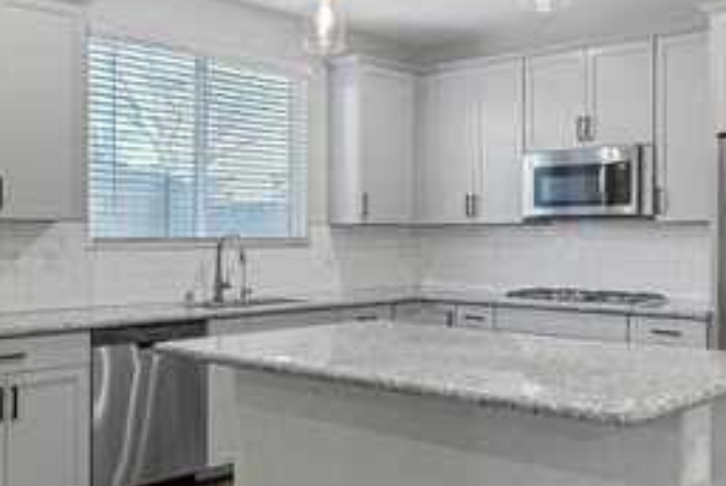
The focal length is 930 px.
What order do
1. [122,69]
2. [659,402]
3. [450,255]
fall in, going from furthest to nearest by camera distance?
1. [450,255]
2. [122,69]
3. [659,402]

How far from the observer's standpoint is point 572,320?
528cm

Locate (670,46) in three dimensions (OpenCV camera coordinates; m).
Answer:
(1.72, -1.08, 5.30)

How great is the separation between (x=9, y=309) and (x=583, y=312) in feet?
9.99

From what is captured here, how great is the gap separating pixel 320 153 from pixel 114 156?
1.52 meters

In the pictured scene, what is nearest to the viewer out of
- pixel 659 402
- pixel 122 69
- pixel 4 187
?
pixel 659 402

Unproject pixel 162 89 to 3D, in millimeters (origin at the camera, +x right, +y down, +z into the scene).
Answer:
(-1138, -864, 5347)

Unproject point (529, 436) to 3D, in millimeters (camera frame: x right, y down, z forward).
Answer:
(457, 534, 2540)

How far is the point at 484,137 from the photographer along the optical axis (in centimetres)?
617

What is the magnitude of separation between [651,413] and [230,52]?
4160mm

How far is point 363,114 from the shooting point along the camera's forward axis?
6100 mm

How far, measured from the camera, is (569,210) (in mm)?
5640

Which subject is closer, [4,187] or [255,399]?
[255,399]

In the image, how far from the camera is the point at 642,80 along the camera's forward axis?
5.42 m

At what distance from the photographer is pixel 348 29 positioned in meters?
6.26

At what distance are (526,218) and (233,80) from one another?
6.59 ft

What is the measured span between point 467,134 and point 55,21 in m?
2.84

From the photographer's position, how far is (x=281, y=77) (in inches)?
236

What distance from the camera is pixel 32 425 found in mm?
4061

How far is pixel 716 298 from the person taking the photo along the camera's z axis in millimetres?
4647

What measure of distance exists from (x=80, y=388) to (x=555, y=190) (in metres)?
3.03

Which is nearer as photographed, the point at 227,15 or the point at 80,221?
the point at 80,221

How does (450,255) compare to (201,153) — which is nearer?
(201,153)
